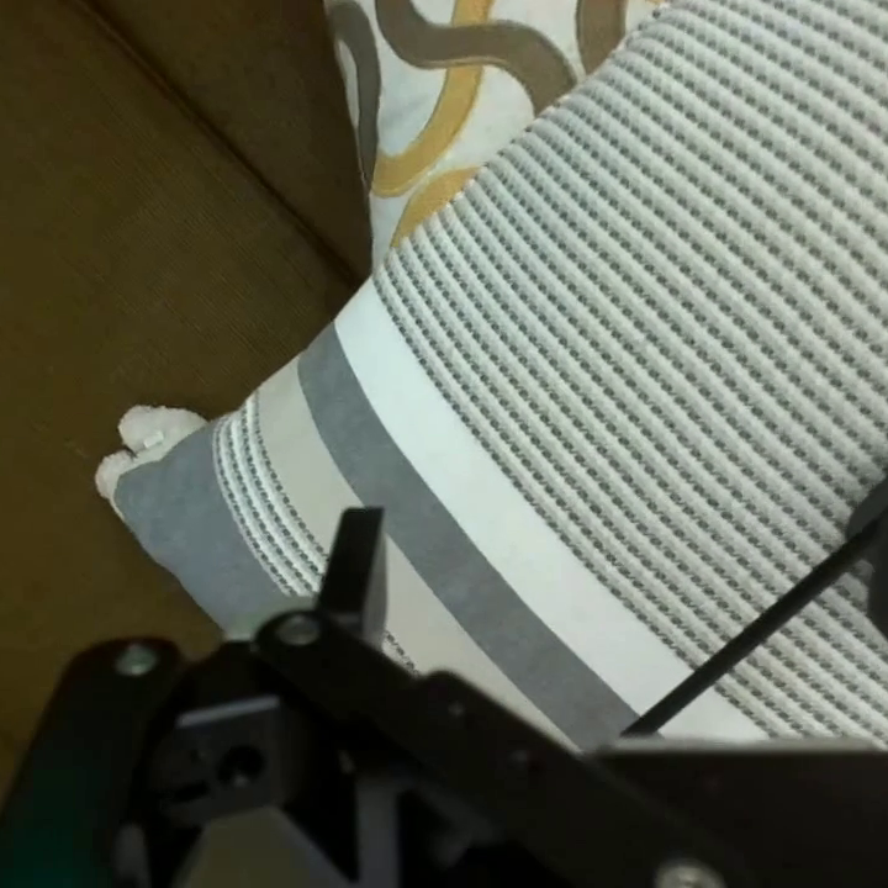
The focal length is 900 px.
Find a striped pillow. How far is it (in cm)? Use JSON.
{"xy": [630, 371], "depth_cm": 28.9}
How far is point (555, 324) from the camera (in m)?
0.302
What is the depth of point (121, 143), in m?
0.685
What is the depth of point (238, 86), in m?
0.668
